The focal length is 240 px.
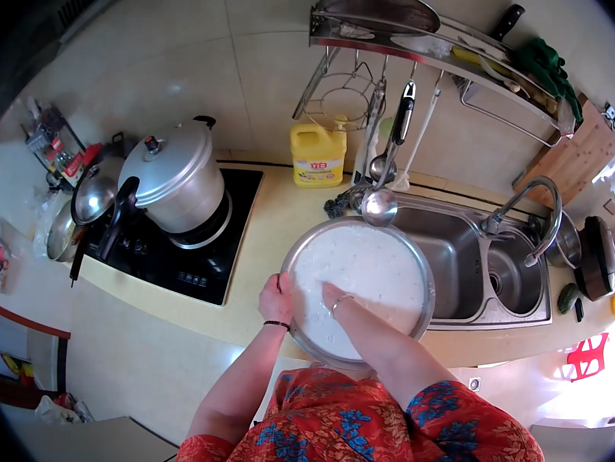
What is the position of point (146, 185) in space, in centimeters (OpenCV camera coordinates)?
(-34.5, -9.6, 41.5)

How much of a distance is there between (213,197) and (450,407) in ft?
1.99

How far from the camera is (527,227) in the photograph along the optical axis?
2.121 ft

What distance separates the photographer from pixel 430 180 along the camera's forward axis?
0.71 m

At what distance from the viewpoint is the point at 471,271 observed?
25.52 inches

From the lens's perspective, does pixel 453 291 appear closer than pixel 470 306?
No

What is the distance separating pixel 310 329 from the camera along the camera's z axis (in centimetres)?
46.1

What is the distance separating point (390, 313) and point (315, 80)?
1.724ft

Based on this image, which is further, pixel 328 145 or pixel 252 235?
pixel 252 235

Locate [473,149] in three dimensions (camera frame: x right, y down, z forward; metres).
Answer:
(0.501, -0.251, 0.562)

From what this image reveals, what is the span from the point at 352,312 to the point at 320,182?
1.342ft

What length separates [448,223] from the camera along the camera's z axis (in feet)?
2.44

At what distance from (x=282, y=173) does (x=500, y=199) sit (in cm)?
81.5

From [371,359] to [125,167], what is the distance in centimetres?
67.9

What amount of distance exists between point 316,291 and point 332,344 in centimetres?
11.9

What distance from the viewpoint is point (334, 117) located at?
1.692 feet

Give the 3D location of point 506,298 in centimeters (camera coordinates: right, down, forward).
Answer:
(79.3, 26.9, 67.2)

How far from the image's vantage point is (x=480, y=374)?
3.401ft

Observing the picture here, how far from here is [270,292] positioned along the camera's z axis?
0.45 metres

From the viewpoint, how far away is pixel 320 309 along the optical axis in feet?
1.56
